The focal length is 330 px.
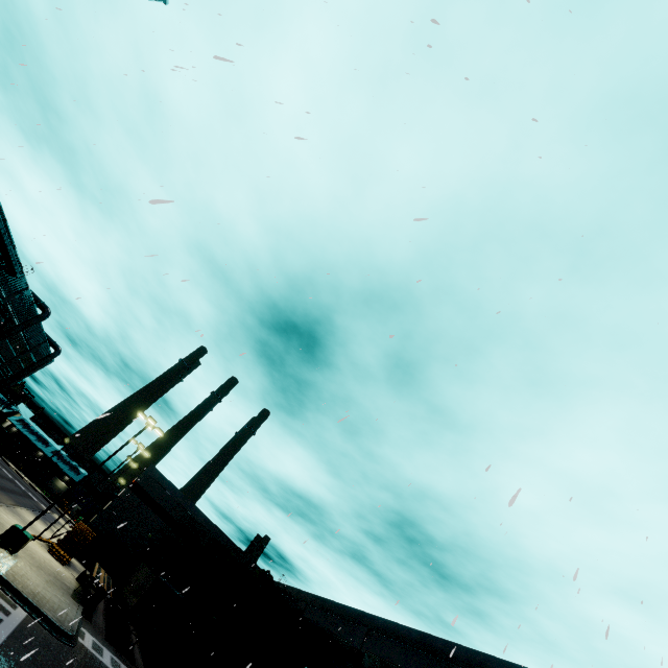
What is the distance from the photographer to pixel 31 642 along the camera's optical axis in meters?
13.3

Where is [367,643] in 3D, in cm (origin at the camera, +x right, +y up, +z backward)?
(262, -2395, -2584)

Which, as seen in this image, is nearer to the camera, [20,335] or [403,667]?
[403,667]

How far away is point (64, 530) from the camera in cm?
4856

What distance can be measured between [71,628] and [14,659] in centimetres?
713

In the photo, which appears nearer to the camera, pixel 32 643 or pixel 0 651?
pixel 0 651

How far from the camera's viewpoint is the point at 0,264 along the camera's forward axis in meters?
35.7

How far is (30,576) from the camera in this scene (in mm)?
18906

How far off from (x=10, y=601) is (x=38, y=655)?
3.87 m

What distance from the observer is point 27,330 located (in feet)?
157

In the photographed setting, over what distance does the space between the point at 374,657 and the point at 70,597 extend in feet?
70.3

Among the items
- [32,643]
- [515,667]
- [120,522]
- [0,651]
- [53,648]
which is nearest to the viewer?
[0,651]

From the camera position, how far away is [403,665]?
73.6 feet

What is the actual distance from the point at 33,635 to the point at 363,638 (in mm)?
22388

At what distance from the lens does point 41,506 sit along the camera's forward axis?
180 feet

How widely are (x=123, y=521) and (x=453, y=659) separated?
36961mm

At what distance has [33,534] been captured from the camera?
28.6 m

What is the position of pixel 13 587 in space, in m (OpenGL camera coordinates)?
(-15.06, -11.88, -15.67)

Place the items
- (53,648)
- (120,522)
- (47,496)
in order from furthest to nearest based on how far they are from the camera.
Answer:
(47,496) → (120,522) → (53,648)

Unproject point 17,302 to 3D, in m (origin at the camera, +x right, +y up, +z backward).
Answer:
(-39.75, 3.99, -41.91)

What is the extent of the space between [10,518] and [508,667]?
37.5 meters

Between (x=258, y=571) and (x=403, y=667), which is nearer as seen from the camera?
(x=403, y=667)

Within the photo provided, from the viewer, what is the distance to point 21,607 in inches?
602
